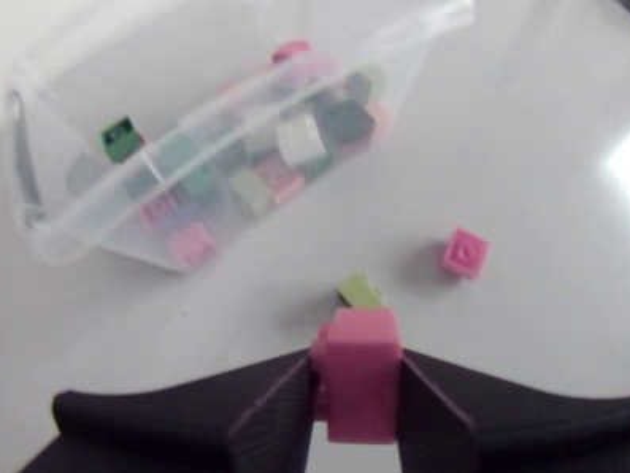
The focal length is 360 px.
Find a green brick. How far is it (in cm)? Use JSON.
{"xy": [361, 292], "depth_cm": 25.9}
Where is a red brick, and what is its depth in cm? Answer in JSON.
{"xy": [464, 253], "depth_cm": 28.9}
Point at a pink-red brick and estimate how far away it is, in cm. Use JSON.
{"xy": [361, 381], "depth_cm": 10.2}
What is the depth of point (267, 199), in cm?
27.2
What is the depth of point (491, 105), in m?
0.36
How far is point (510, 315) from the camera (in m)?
0.29
